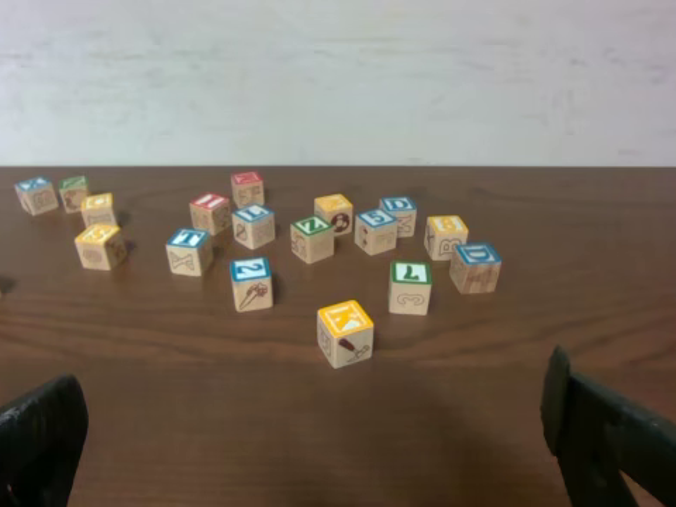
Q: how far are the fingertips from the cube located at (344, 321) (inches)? 8.6 inches
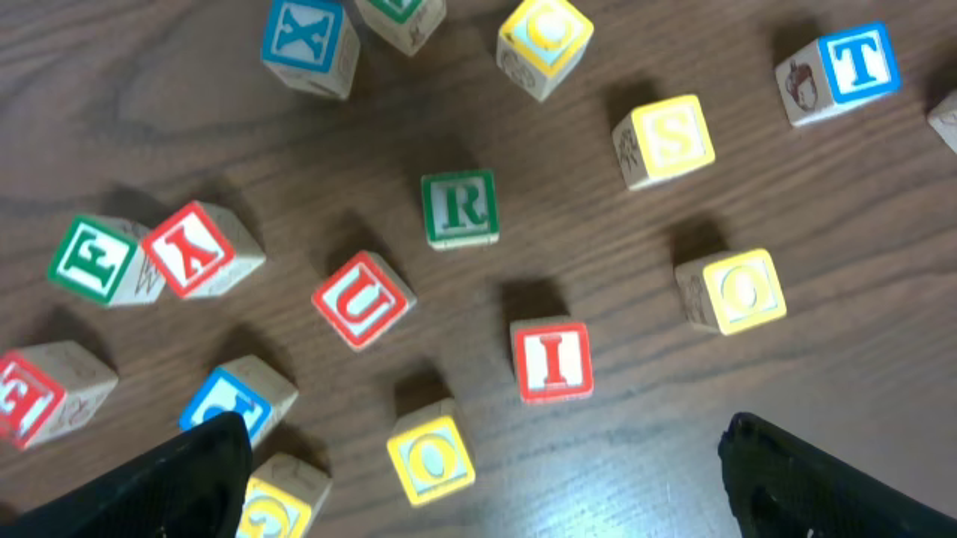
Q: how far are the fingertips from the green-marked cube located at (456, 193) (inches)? 4.9 inches
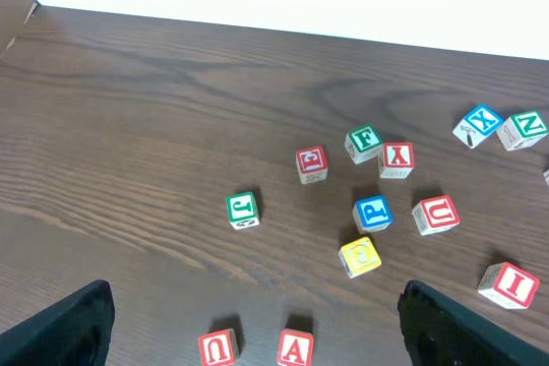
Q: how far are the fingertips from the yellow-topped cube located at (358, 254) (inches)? 10.0 inches
